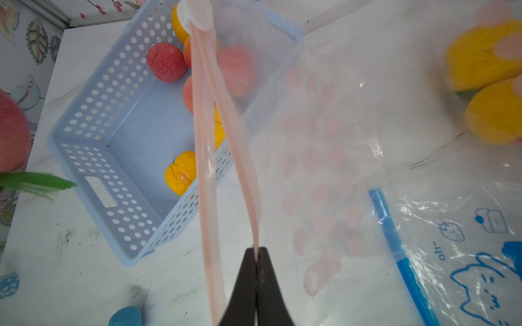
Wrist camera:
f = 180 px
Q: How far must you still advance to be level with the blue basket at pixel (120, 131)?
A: 27.0 cm
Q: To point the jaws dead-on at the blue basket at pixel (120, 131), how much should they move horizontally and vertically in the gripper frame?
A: 26.2 cm to the left; 3.0 cm down
